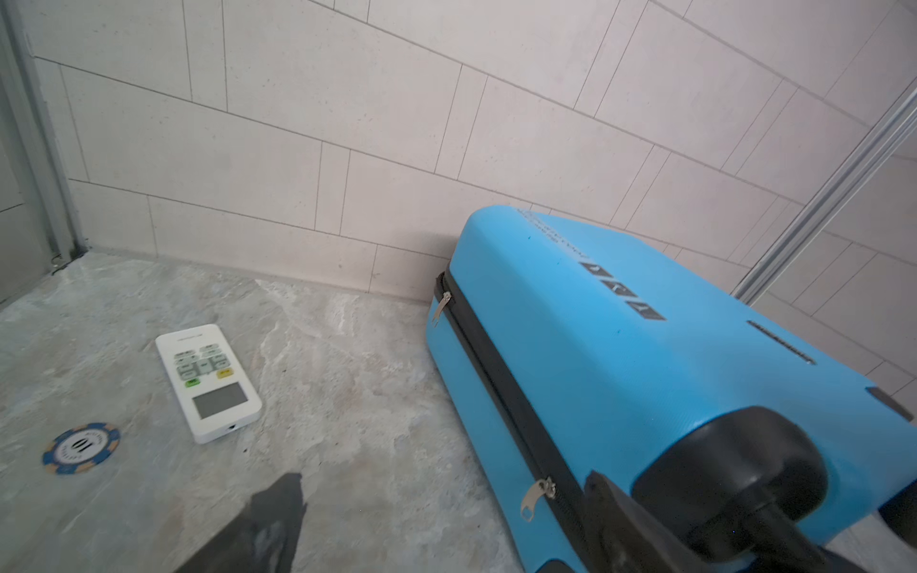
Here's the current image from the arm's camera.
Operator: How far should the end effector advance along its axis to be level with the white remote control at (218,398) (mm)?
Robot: 169 millimeters more.
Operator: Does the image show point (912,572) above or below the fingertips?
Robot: In the image, point (912,572) is below the fingertips.
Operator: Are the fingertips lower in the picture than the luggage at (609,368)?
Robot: Yes.
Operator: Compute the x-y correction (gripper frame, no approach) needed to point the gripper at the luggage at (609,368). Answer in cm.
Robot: The sideways and vertical offset from the gripper's axis to the luggage at (609,368) is 11.2 centimeters to the right and 4.4 centimeters down.
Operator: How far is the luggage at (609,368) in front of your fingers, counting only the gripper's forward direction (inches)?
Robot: I'd say 4.3 inches.
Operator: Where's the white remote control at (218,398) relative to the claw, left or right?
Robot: The white remote control at (218,398)? left.
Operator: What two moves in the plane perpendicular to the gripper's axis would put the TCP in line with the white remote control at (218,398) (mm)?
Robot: It's 205 millimeters to the left and 118 millimeters down in the gripper's frame.
